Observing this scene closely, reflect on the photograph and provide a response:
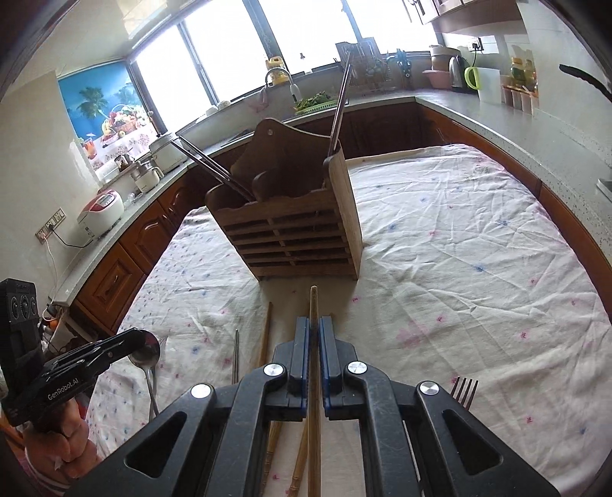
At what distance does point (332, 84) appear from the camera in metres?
1.296

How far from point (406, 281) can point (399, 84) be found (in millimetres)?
1521

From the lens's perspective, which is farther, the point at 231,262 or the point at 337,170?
the point at 231,262

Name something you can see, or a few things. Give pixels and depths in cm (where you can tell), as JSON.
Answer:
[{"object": "wooden utensil holder", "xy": [294, 226], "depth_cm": 23.4}, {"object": "thin metal chopstick", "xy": [235, 356], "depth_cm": 24.1}, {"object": "wooden chopstick", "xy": [313, 306]}]

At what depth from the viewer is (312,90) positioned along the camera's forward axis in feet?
4.409

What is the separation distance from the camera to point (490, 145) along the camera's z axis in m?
0.385

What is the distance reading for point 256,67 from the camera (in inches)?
54.82

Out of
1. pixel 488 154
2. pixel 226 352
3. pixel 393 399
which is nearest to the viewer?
pixel 393 399

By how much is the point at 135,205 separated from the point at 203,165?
129.8 centimetres

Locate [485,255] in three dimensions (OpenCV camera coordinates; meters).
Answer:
(0.207, -0.009, 0.223)

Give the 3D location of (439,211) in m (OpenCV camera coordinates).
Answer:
(0.187, -0.074, 0.302)

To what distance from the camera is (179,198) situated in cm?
126.8

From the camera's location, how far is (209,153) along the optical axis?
1.281 metres

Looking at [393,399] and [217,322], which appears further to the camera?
[217,322]

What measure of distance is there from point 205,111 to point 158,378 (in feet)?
6.866

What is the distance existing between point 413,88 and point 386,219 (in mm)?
1406

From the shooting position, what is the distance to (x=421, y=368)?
17.2cm

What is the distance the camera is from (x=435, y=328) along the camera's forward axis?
0.630 ft
